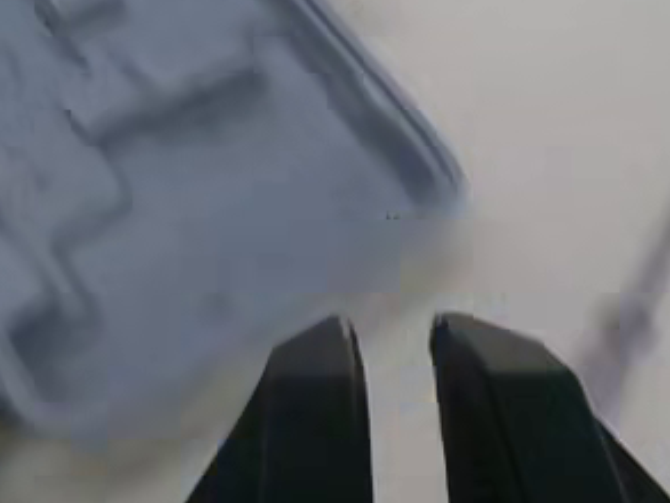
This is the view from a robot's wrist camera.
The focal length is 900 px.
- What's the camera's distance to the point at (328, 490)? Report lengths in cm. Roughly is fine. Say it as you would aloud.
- seven centimetres
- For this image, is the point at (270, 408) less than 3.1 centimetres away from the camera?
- no
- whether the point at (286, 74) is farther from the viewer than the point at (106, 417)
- yes
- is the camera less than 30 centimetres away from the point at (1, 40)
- yes
